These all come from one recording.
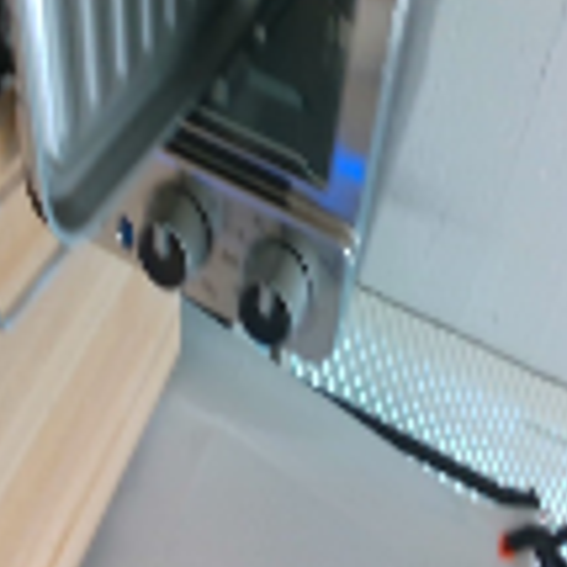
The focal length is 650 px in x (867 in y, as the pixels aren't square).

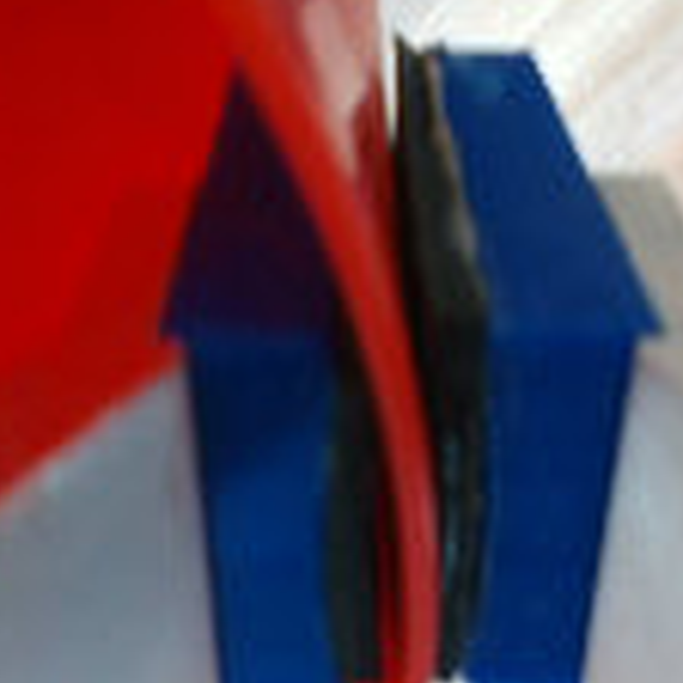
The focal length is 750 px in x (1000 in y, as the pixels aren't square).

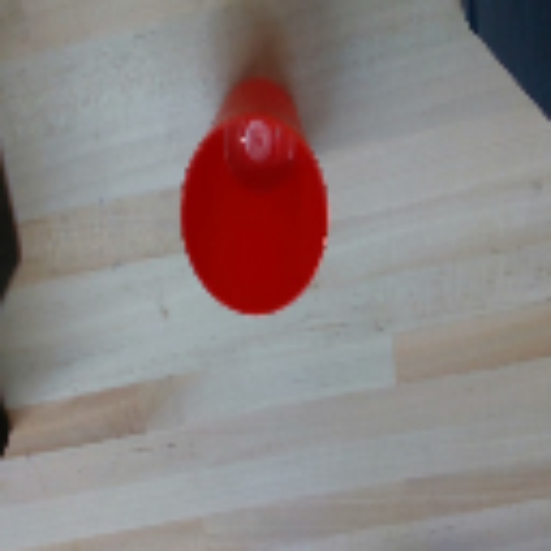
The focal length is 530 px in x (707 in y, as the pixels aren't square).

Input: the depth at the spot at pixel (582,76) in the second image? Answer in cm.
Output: From the lens, the spot at pixel (582,76) in the second image is about 32.8 cm away.
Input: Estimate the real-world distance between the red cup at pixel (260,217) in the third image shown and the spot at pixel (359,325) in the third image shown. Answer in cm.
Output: The estimated distance from the spot at pixel (359,325) in the third image shown to the red cup at pixel (260,217) in the third image shown is 10.7 cm.
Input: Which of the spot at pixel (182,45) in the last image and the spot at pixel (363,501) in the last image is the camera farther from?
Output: Of the spot at pixel (182,45) in the last image and the spot at pixel (363,501) in the last image, the one farther from the camera is the spot at pixel (363,501) in the last image.
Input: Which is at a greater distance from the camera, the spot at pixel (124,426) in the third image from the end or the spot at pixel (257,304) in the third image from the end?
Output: Between the spot at pixel (124,426) in the third image from the end and the spot at pixel (257,304) in the third image from the end, the more distant from the lens is the spot at pixel (124,426) in the third image from the end.
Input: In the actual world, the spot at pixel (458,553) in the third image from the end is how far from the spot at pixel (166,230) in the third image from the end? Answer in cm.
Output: The spot at pixel (458,553) in the third image from the end and the spot at pixel (166,230) in the third image from the end are 51.1 cm apart.
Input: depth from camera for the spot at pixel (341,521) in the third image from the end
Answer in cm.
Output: In camera coordinates, the spot at pixel (341,521) in the third image from the end has a depth of 70.1 cm.
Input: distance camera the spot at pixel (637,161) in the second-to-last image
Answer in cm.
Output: Looking through the camera, the spot at pixel (637,161) in the second-to-last image is about 34.6 cm away.
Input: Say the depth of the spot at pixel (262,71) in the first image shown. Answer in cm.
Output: The z-distance from the camera to the spot at pixel (262,71) in the first image shown is 36.5 cm.
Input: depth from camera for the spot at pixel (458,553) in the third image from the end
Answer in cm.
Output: Judging by eye, the spot at pixel (458,553) in the third image from the end is 70.9 cm from the camera.
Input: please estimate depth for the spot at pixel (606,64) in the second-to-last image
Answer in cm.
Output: Along the camera's viewing axis, the spot at pixel (606,64) in the second-to-last image is 32.7 cm out.
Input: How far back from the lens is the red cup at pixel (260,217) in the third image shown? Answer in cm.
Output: The distance between the lens and the red cup at pixel (260,217) in the third image shown is 31.9 cm.
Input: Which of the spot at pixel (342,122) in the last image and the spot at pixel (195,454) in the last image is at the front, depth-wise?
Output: Between the spot at pixel (195,454) in the last image and the spot at pixel (342,122) in the last image, the nearer to the camera turns out to be the spot at pixel (342,122) in the last image.
